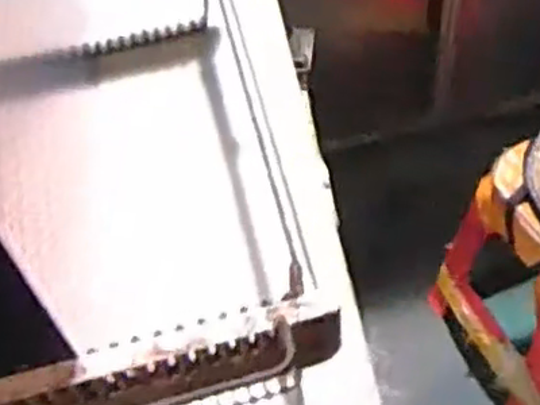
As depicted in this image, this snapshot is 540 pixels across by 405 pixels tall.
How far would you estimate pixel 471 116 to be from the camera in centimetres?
148.1

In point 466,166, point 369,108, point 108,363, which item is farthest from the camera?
point 466,166

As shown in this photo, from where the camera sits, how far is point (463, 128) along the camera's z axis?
148.6cm

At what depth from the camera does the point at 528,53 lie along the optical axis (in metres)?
1.464

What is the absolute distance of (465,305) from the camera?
1371mm

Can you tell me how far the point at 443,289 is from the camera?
1431 millimetres

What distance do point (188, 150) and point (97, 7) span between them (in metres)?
0.206

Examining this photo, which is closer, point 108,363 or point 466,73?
point 108,363

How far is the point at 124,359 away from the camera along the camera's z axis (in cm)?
51.7

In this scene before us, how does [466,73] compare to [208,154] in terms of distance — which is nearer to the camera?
[208,154]

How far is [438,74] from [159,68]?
650 millimetres

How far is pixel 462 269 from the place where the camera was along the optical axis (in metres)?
1.383

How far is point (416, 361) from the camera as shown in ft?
4.806

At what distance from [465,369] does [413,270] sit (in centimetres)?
19.6

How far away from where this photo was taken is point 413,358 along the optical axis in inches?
57.77

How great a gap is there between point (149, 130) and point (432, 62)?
673 mm

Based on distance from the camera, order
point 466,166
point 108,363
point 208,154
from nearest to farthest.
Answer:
point 108,363
point 208,154
point 466,166

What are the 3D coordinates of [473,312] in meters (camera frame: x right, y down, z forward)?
(0.335, 0.182, 1.358)

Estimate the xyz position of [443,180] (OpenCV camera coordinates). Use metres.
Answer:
(0.317, -0.041, 1.503)

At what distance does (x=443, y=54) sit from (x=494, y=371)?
539 mm

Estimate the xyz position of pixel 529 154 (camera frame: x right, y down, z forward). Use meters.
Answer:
(0.362, -0.067, 1.133)

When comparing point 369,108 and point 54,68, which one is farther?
point 369,108

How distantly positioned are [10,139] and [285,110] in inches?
10.48
